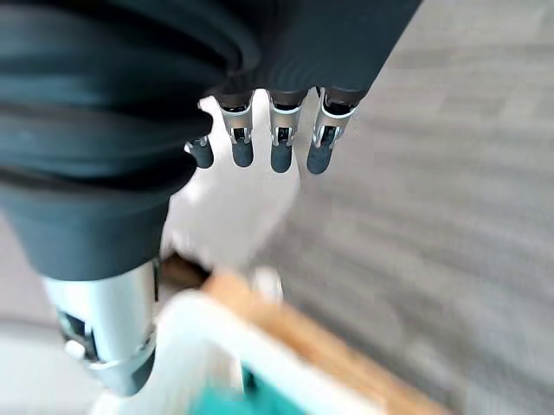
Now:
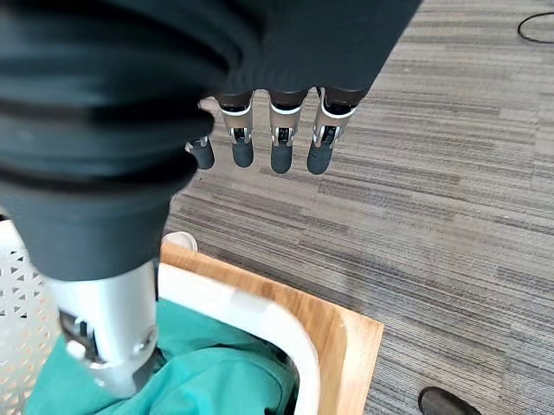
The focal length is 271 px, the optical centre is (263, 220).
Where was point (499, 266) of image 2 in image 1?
out of view
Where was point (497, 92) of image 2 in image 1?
out of view
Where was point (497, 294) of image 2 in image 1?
out of view
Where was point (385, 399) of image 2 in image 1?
out of view
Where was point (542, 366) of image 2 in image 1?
out of view
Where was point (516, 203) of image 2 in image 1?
out of view
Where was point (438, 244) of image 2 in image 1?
out of view
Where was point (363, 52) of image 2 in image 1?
on the gripper
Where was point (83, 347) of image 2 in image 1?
on the gripper
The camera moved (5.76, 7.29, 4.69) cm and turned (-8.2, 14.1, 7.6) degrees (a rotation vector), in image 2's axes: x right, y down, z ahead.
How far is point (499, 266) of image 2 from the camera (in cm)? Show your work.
Match in image 1: out of view, so can't triangulate
Depth by eye: about 56.8 cm
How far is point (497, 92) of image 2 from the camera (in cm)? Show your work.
Match in image 1: out of view, so can't triangulate
Depth by eye: about 69.3 cm
